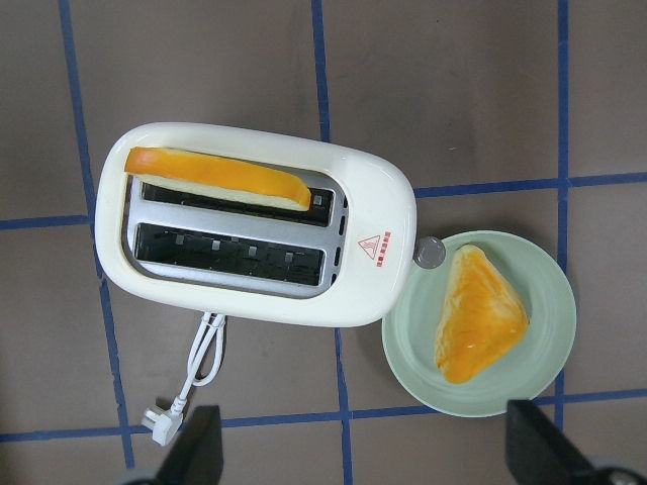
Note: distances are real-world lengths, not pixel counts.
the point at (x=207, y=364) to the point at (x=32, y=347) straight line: 19.2 centimeters
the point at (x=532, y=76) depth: 46.3 centimeters
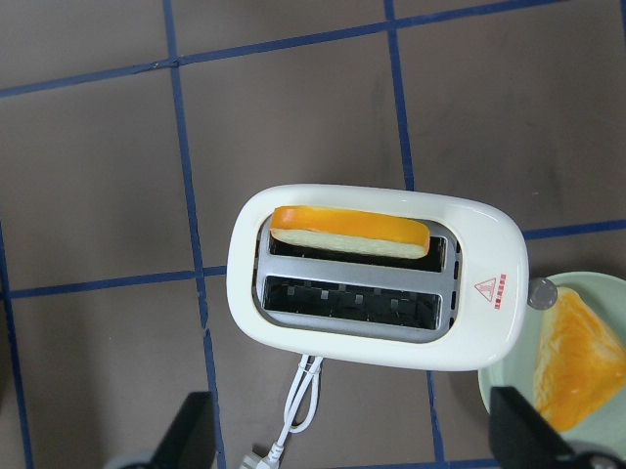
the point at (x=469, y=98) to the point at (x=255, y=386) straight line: 39.4 centimeters
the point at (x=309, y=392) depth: 50.4 centimeters
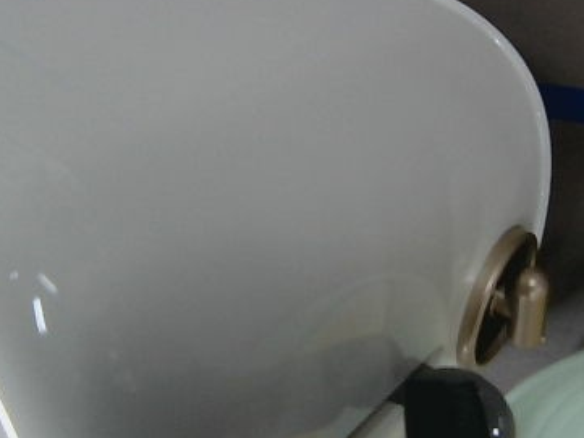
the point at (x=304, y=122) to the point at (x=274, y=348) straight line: 4.3 centimeters
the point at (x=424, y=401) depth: 14.8 centimeters
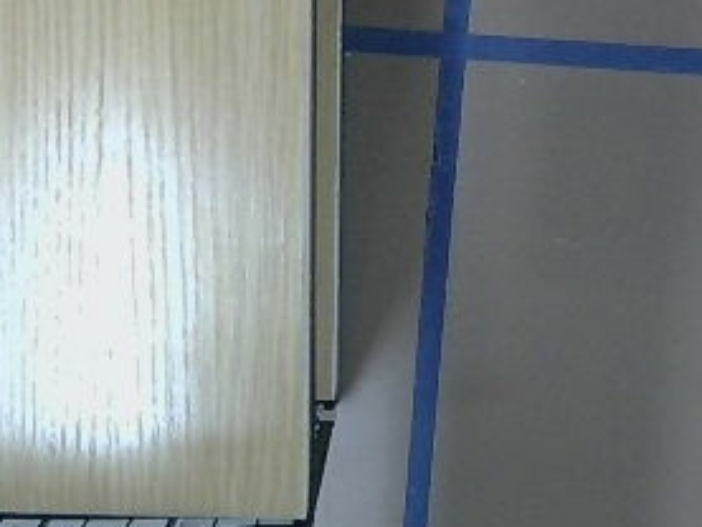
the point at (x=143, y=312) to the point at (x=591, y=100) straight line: 19.4 centimeters
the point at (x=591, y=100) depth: 46.6 centimeters
